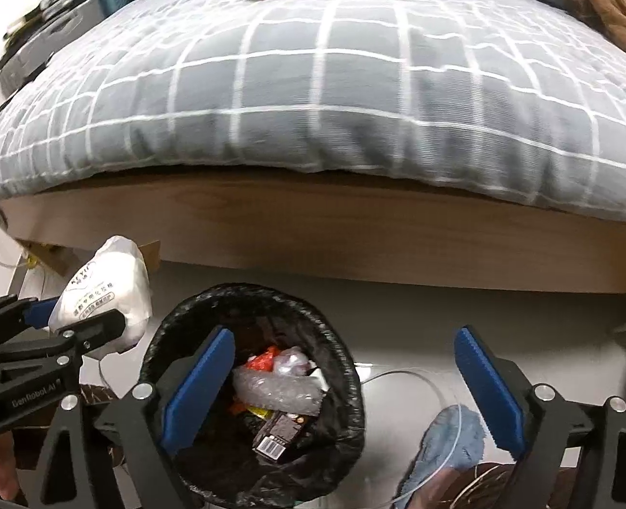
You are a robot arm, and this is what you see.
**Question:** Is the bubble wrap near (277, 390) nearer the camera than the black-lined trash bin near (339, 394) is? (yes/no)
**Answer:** No

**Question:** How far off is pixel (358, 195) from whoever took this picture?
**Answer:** About 0.218 m

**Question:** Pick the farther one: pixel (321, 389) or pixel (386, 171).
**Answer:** Pixel (321, 389)

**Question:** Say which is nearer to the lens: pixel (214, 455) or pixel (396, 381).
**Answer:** Pixel (214, 455)

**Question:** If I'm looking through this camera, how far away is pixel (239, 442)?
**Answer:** About 0.410 m

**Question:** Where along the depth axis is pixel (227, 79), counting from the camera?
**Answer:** About 0.153 m

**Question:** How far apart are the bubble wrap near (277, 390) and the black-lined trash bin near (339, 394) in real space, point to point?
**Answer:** About 0.173 m

